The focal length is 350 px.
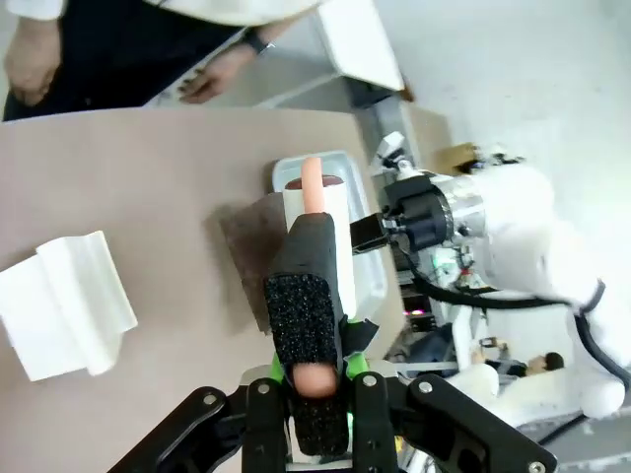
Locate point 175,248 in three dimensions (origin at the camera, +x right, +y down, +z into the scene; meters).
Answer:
(-0.181, -0.007, 0.417)

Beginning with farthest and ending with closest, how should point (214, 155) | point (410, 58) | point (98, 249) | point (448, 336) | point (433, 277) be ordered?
point (410, 58) > point (448, 336) > point (433, 277) > point (214, 155) > point (98, 249)

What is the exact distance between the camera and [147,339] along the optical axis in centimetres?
36.3

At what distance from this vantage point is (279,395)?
0.105 m

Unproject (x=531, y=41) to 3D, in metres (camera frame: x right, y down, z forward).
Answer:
(2.098, -2.128, 2.678)

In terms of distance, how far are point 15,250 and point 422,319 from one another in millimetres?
2063

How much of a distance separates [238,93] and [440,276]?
1578 millimetres

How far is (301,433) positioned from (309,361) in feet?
0.097

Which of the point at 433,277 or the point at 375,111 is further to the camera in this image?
the point at 375,111

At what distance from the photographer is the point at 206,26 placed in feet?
1.409

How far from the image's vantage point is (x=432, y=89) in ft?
11.144

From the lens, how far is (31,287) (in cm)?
22.5

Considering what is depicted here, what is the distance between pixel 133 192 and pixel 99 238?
124 millimetres

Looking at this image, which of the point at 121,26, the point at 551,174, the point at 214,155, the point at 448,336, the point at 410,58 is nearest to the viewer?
the point at 121,26

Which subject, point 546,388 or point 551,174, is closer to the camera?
point 546,388

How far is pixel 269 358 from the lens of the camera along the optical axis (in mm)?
525

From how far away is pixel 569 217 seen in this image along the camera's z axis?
307.9 cm

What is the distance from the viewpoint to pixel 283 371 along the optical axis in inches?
4.27

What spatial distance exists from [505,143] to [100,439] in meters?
3.844

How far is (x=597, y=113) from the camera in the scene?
2.570 metres

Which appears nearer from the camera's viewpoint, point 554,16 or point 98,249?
point 98,249

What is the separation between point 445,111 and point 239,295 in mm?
3609

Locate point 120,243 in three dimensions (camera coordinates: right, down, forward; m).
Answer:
(-0.223, -0.012, 0.354)
